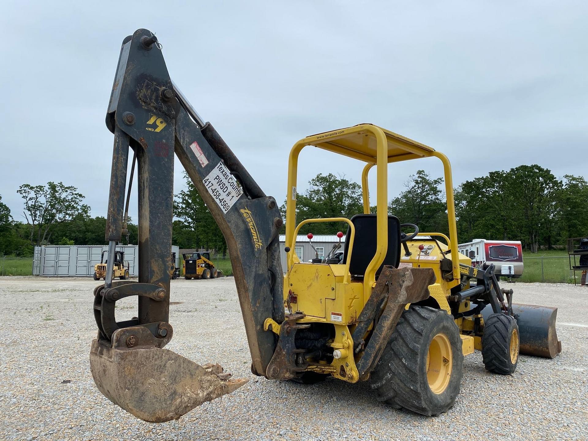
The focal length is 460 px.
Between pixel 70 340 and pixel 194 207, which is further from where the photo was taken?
pixel 194 207

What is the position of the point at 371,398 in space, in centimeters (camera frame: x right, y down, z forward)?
(80, 186, 483)

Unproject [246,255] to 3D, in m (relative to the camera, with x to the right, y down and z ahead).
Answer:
(-0.39, 0.28, 3.78)

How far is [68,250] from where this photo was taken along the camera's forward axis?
32.3 meters

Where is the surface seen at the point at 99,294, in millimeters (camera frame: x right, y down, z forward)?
(-1307, 500, 3113)

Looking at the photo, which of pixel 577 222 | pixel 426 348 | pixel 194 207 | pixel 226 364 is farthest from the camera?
pixel 577 222

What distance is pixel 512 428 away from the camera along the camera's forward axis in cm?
412

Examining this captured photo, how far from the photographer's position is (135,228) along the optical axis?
159ft

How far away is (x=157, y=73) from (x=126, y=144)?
591mm

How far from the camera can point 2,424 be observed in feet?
13.9

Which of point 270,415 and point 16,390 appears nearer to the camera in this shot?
point 270,415

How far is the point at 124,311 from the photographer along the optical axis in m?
12.6

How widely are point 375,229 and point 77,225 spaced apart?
73.8 m

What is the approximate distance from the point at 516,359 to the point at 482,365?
1.64ft

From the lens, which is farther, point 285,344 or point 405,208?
point 405,208

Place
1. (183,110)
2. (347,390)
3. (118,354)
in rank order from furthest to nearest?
(347,390)
(183,110)
(118,354)

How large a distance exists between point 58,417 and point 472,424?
12.7 ft

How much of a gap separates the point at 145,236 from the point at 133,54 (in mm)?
1283

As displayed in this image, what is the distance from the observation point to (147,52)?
10.8 ft

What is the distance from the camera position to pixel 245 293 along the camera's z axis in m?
3.83

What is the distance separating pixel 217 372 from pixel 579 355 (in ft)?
20.9

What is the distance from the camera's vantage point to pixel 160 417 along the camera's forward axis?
3.00m

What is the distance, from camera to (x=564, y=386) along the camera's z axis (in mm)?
5457
